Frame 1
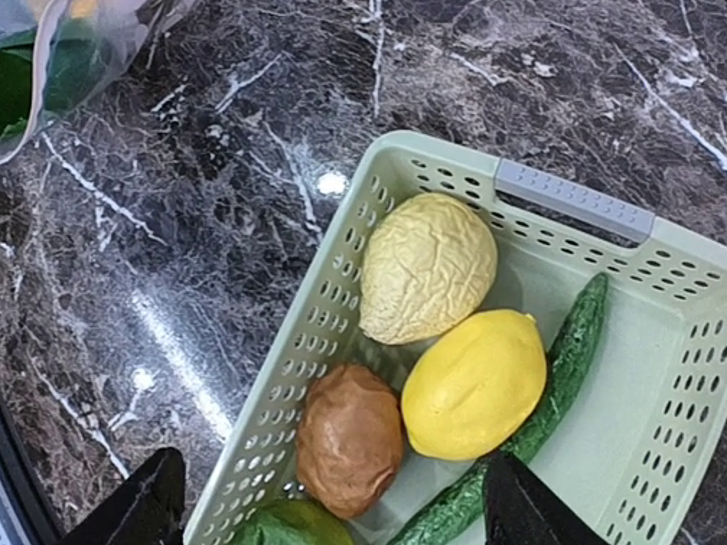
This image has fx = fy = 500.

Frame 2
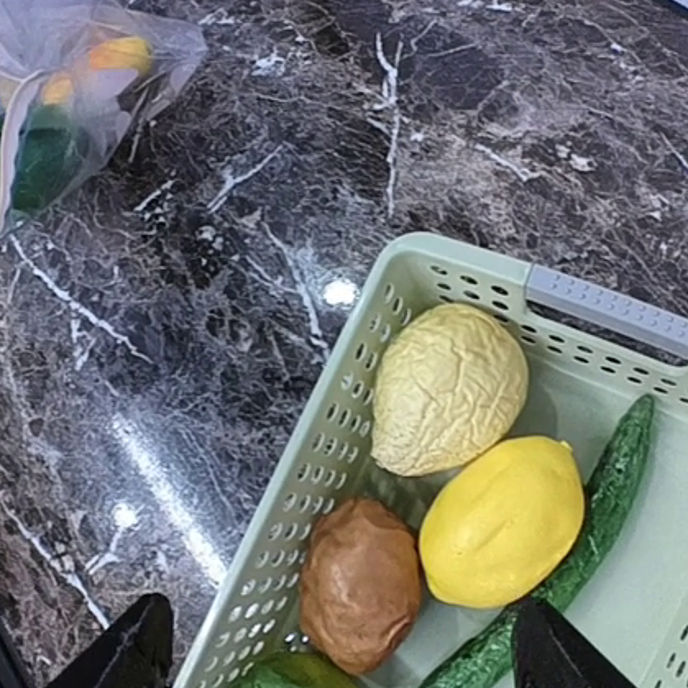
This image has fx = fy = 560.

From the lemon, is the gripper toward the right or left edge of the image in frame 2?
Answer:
left
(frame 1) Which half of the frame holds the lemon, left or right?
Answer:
right
